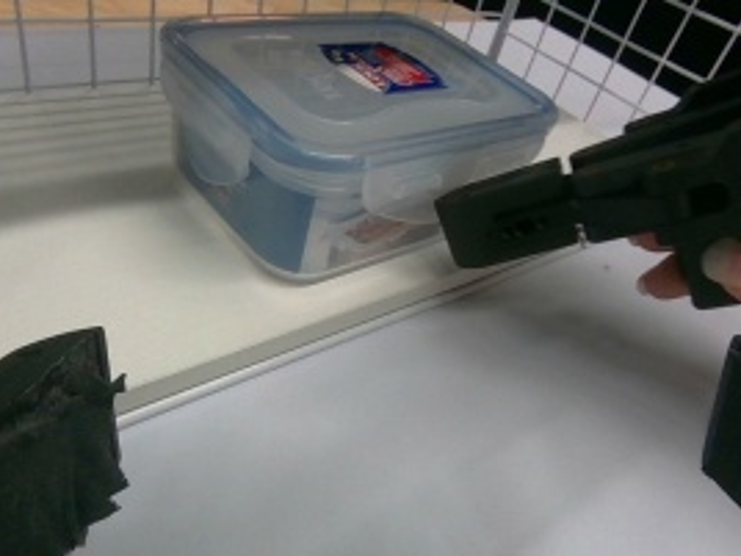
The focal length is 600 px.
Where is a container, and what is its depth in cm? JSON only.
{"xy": [349, 131], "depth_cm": 17.0}
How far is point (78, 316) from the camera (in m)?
0.164
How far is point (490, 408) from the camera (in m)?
0.195
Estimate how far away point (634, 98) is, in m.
0.432
